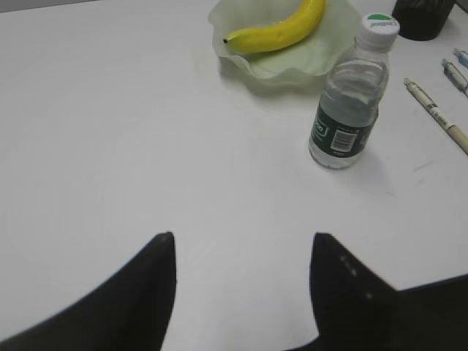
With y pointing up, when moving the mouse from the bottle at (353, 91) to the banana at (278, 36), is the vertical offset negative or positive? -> positive
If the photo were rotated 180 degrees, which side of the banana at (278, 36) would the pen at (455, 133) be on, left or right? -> left
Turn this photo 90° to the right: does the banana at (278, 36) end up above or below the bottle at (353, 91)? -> above
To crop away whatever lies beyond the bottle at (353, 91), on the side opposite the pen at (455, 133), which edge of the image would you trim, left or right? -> left
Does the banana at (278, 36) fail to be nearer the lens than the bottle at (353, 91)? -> yes
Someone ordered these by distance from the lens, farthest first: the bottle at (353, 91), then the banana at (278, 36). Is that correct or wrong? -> wrong
